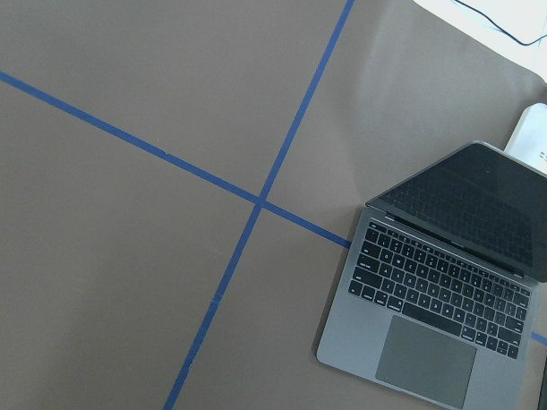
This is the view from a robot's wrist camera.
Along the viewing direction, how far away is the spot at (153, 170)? 51.6cm.
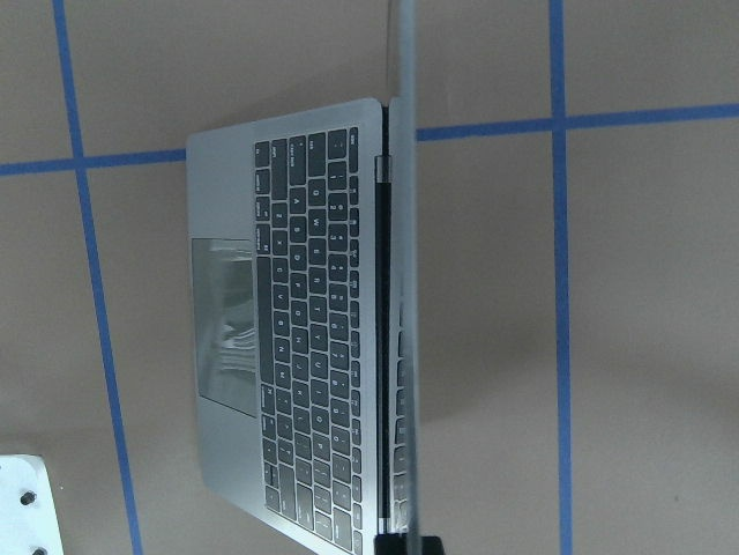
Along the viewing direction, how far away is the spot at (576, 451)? 43.7cm.
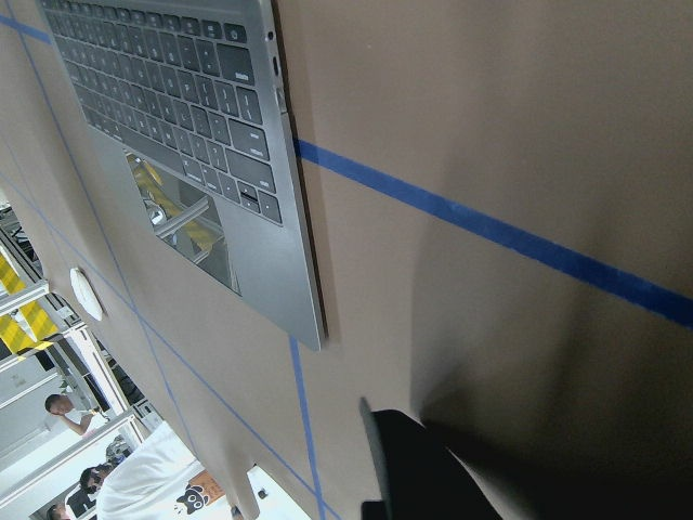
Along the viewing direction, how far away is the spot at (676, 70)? 11.8cm.
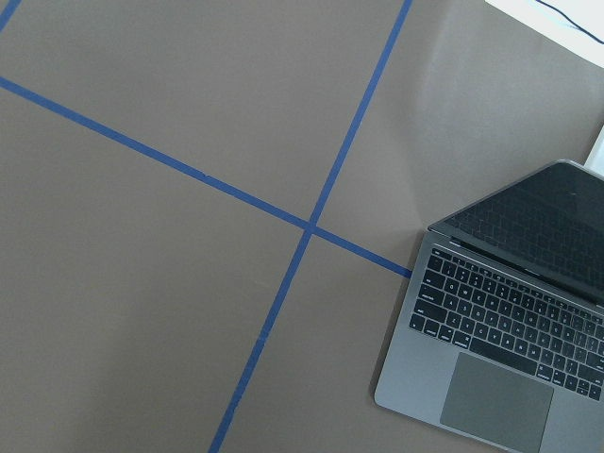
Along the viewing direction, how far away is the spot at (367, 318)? 51.4cm.
